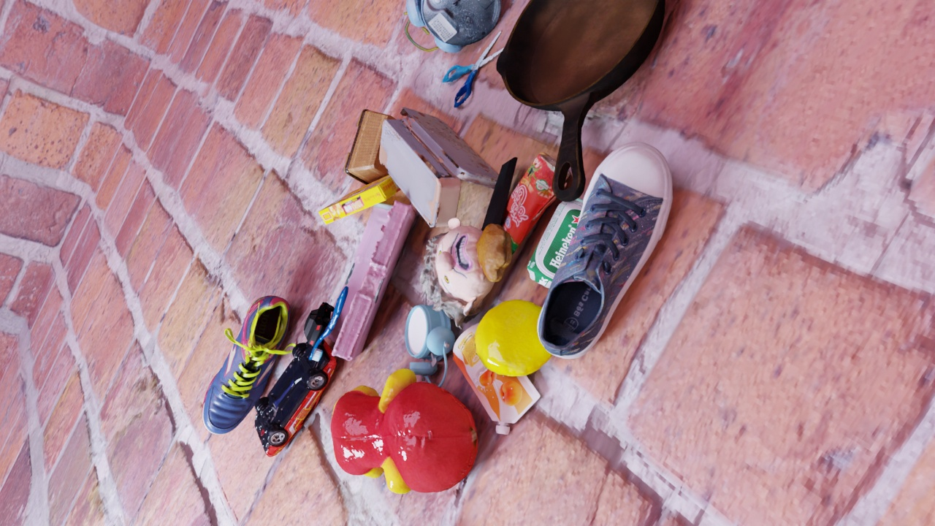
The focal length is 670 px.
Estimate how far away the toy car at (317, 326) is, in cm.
101.0
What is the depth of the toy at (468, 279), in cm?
79.2
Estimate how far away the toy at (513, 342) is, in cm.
74.3
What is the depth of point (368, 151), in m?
1.040
